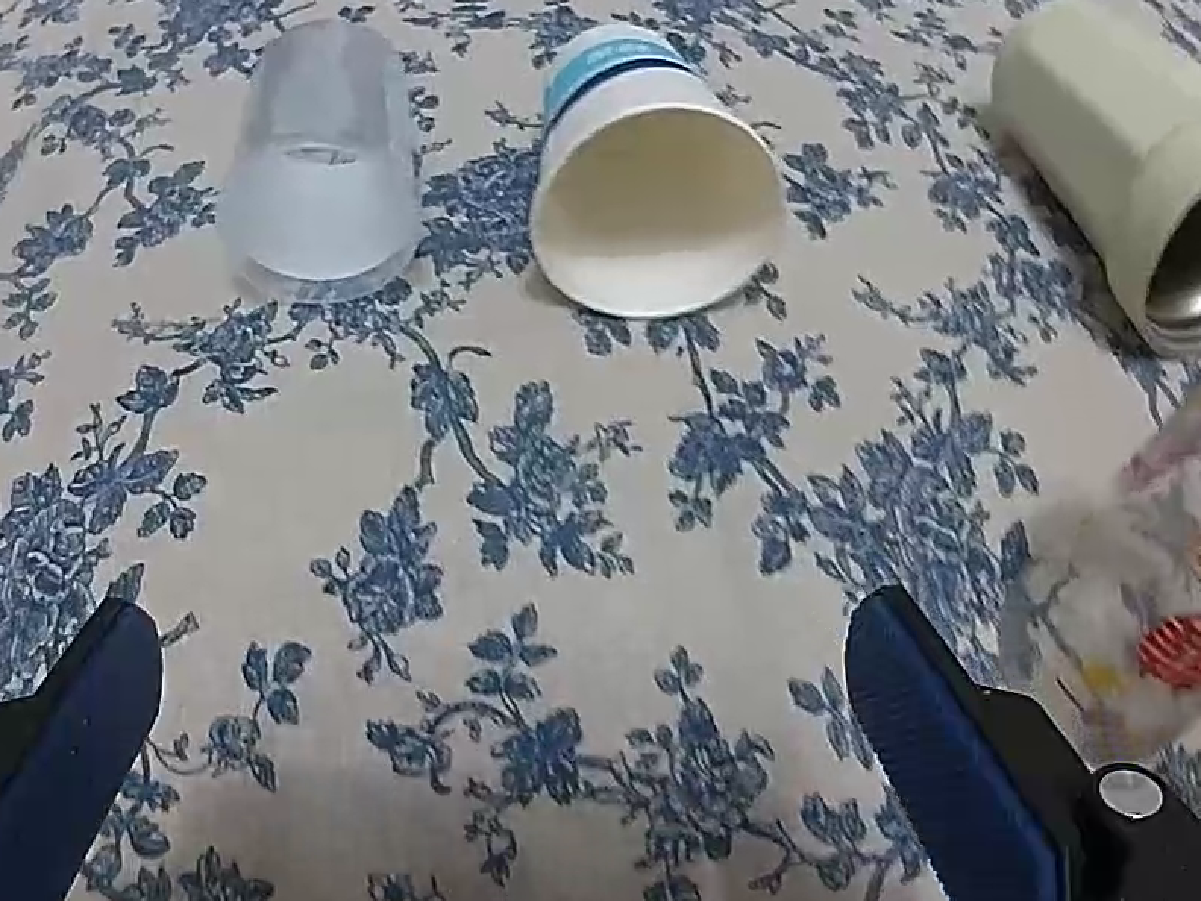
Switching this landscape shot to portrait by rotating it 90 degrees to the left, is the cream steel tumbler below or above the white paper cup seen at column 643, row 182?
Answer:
above
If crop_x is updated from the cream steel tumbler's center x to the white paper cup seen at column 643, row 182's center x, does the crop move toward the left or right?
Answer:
left
